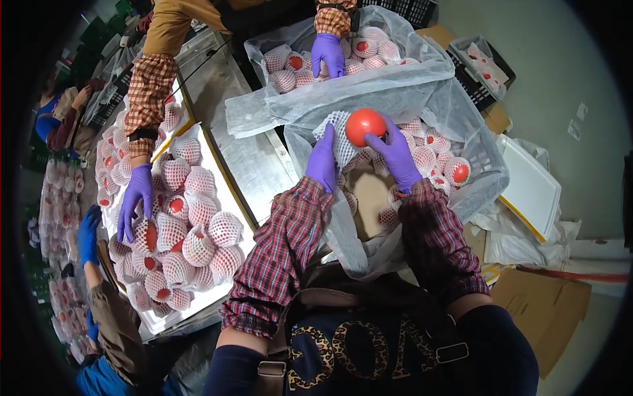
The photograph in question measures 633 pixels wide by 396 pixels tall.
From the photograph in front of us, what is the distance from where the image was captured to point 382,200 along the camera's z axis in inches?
25.39

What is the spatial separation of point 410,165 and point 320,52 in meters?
0.340

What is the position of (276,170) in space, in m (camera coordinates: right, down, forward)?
(-0.140, -0.083, 0.513)

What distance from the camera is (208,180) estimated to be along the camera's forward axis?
0.428 m

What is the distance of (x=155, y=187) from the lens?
37.6cm

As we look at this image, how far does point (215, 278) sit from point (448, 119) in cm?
72.4

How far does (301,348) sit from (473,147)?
0.613m

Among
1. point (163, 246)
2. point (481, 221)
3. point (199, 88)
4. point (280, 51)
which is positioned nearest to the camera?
point (163, 246)

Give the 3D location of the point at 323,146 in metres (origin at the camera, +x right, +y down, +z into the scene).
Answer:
(-0.009, -0.088, 0.316)

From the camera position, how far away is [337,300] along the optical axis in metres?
0.238

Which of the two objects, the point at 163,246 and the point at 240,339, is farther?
the point at 163,246

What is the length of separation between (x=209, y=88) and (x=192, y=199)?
45.4 cm

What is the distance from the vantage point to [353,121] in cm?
31.8

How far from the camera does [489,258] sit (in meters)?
1.304

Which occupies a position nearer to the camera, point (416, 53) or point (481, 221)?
point (416, 53)

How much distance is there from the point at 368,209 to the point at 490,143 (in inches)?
16.62

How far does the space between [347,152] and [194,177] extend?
1.165 feet

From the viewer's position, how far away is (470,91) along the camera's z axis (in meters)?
0.708

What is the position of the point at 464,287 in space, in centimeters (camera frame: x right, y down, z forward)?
(20.4, 12.9, 23.6)

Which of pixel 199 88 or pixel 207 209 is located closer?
pixel 207 209

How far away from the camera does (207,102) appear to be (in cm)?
53.5

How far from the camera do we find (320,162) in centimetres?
31.6

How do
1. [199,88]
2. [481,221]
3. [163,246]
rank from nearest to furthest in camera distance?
[163,246] → [199,88] → [481,221]
